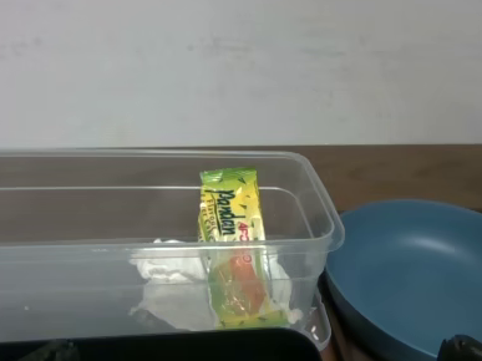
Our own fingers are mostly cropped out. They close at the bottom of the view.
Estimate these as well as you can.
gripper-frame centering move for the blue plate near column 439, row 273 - Right 6.6 inches, down 5.5 inches
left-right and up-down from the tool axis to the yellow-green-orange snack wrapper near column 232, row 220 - Left 0.8 inches, down 2.8 inches
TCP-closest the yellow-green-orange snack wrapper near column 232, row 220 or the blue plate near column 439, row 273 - The yellow-green-orange snack wrapper
